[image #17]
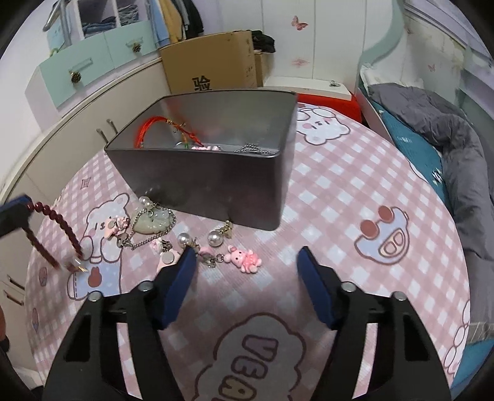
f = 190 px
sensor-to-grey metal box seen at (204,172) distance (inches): 4.2
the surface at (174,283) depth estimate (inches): 3.1
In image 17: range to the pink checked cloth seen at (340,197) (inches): 5.8
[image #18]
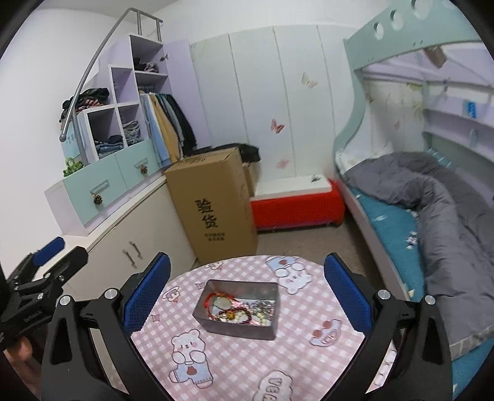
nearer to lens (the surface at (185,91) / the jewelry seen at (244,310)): jewelry seen at (244,310)
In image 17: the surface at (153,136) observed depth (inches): 6.8
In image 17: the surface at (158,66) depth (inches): 30.1
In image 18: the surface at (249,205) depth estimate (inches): 55.7
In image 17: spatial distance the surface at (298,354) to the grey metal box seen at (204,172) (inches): 4.8
